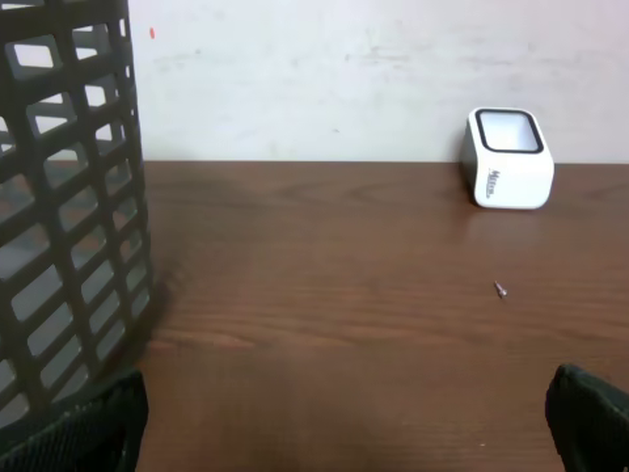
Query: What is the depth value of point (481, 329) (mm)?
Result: 330 millimetres
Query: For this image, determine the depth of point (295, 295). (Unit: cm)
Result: 36.6 centimetres
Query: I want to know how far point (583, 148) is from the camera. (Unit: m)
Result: 0.593 metres
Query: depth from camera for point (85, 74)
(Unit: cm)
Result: 19.9 centimetres
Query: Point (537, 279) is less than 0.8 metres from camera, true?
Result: yes
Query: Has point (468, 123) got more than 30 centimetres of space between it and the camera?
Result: yes
